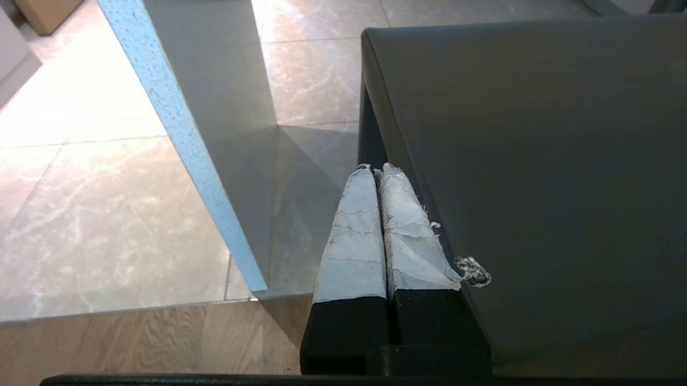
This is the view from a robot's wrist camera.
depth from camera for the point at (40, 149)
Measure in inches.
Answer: 44.8 in
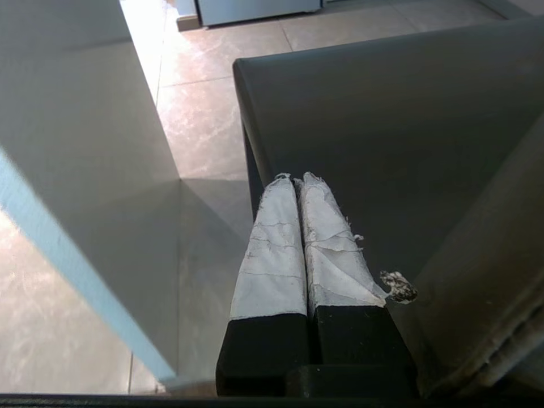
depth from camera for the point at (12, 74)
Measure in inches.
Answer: 13.0 in
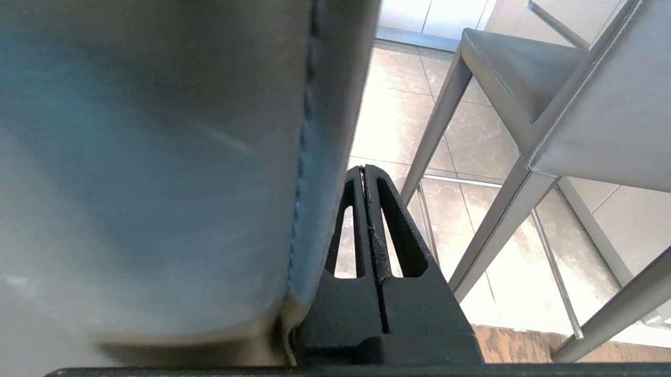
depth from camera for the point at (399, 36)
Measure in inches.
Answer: 84.8 in
